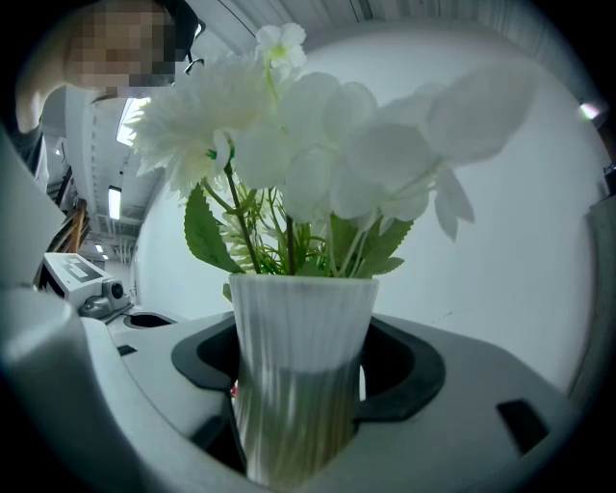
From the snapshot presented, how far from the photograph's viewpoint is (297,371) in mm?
67

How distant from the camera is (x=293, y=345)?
6.8 centimetres

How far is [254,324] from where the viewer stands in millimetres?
69

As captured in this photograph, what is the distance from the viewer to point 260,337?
68mm

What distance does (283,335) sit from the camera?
0.068m

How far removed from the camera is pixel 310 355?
68mm

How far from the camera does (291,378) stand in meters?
0.065

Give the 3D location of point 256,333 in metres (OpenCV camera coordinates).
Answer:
(-0.027, 0.048, 0.068)

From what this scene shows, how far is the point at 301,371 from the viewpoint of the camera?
2.63 inches

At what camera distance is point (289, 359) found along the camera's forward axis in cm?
6.6
